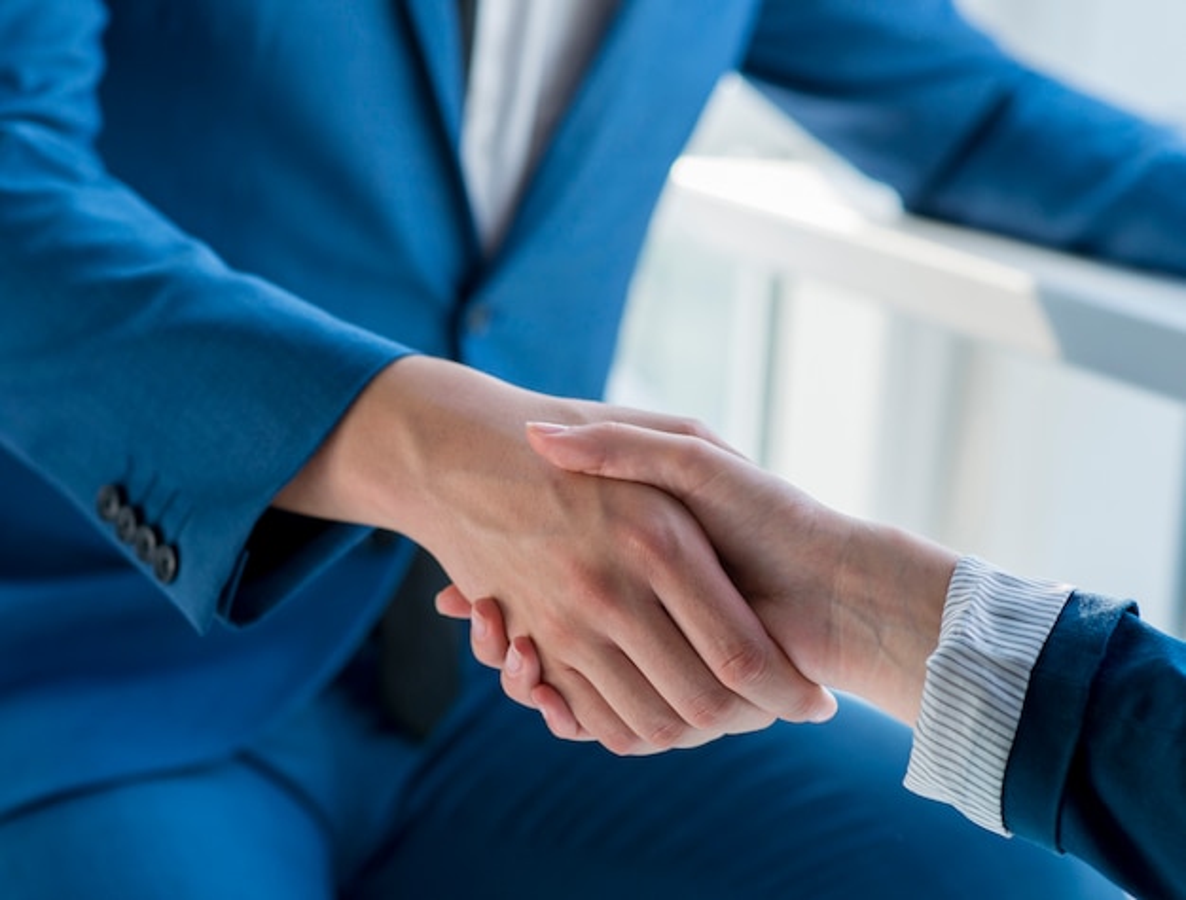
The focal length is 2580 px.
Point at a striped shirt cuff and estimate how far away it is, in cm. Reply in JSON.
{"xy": [980, 686], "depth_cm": 84.3}
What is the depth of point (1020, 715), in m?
0.833
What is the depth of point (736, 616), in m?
0.898
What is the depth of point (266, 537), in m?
0.971
